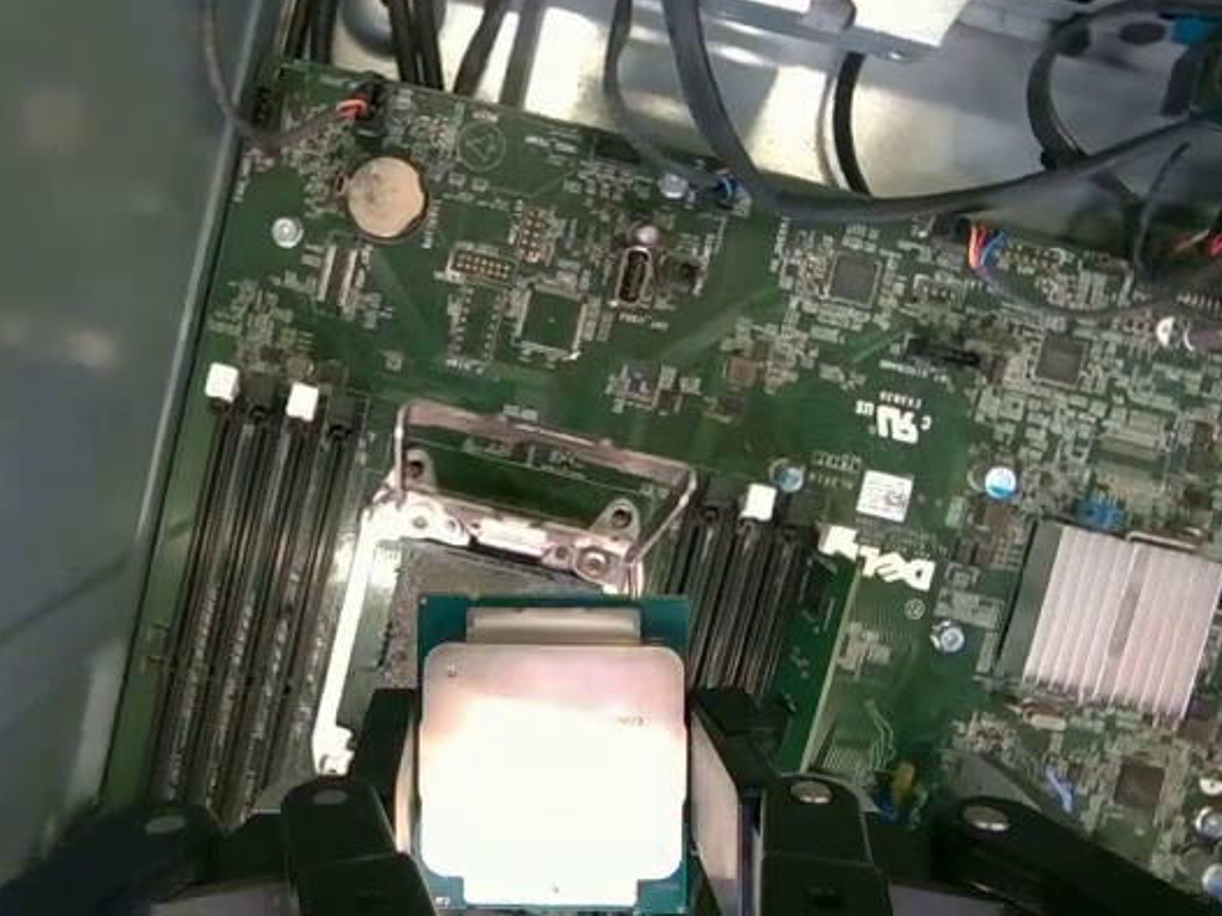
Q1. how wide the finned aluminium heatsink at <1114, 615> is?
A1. Just about 4.9 cm.

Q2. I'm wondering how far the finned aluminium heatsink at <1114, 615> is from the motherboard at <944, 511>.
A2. Roughly 4.7 cm.

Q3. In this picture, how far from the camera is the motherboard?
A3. The motherboard sits about 24.3 cm away.

